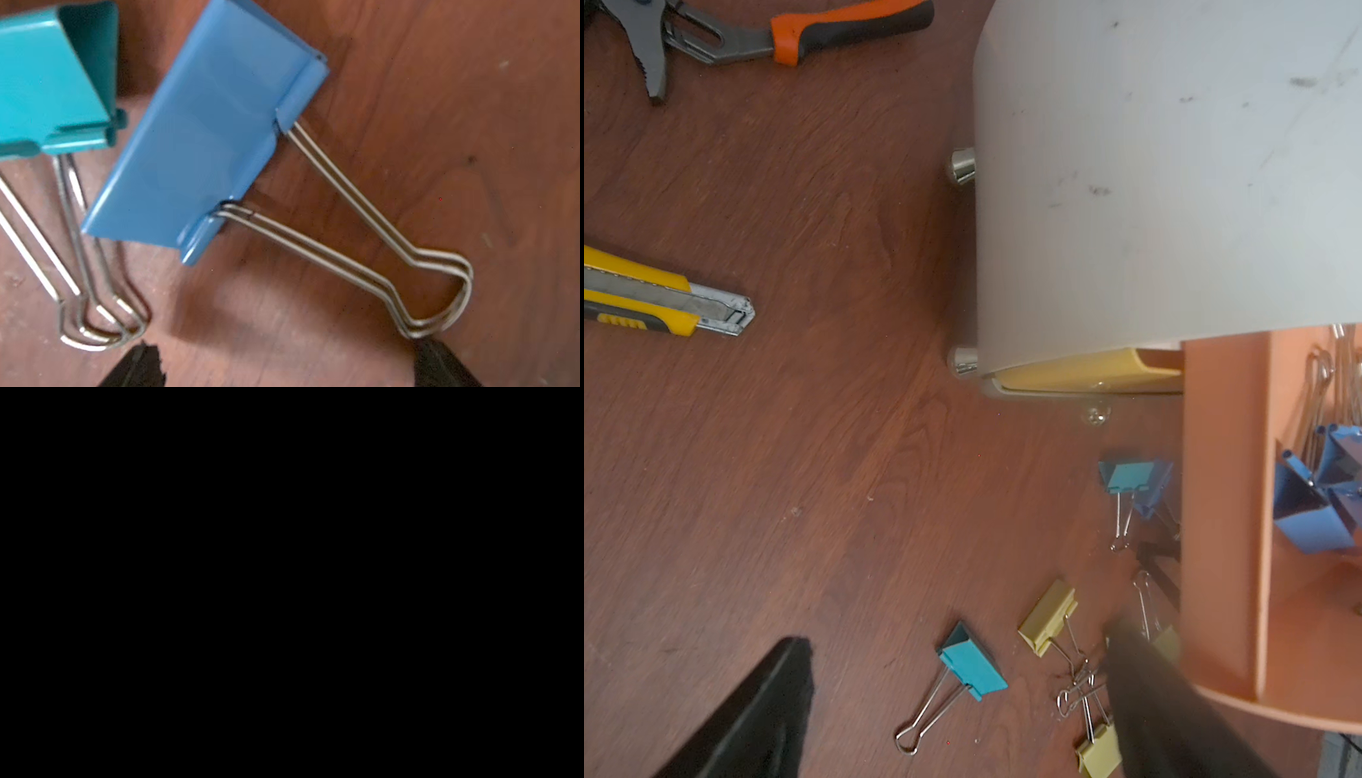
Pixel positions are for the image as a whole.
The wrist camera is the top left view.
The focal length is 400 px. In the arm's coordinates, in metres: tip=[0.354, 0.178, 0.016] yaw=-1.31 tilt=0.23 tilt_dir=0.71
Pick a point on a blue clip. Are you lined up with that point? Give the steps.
Blue clip: at (207, 124)
Where the gripper would land: (297, 350)
Error right in the image: about -0.016 m
Error up in the image: about 0.057 m
Image right, in the arm's axes = (cos(yaw), sin(yaw)) = (cos(-1.31), sin(-1.31)) = (0.258, -0.966)
Image up, in the arm's axes = (-sin(yaw), cos(yaw)) = (0.966, 0.258)
Move = error right * image right + error up * image up = -0.016 * (0.258, -0.966) + 0.057 * (0.966, 0.258) = (0.051, 0.030) m
New position = tip + move = (0.354, 0.178) + (0.051, 0.030) = (0.405, 0.208) m
Length of the move = sqrt(0.051^2 + 0.030^2) = 0.059 m
Lined up (within 0.02 m)? 0.059 >= 0.02, so no
